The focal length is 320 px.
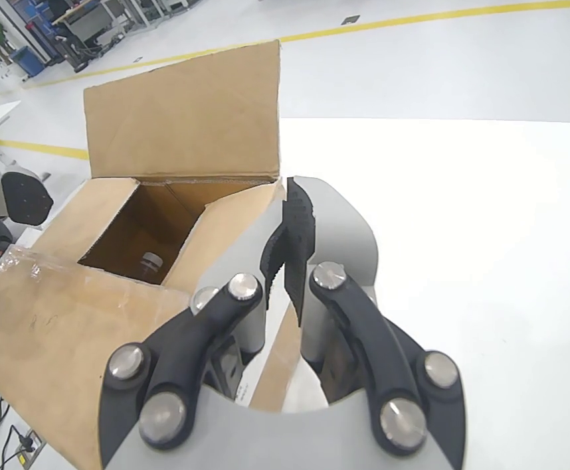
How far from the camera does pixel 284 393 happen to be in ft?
0.993

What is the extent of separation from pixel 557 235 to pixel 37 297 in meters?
0.508

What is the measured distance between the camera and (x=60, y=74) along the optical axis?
455.5cm

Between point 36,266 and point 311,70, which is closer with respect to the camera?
point 36,266

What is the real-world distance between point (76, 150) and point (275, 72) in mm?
2905

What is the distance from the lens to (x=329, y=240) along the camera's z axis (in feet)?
0.322

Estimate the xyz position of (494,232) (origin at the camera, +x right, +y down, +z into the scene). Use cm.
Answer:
(22.3, -0.2, 33.2)

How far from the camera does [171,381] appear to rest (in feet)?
0.217

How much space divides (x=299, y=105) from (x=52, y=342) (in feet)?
5.694

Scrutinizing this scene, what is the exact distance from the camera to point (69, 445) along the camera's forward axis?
0.692 feet

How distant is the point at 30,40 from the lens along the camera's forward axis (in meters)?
4.611

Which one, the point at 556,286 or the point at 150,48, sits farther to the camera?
the point at 150,48

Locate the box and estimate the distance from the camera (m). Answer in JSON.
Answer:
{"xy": [184, 128], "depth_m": 0.313}

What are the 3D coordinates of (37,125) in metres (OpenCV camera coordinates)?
(-2.751, -1.194, 3.332)

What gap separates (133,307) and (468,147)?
42.7 centimetres

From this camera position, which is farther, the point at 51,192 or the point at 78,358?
the point at 51,192

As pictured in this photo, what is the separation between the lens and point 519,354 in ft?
0.870

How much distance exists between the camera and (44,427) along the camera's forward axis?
0.225 m
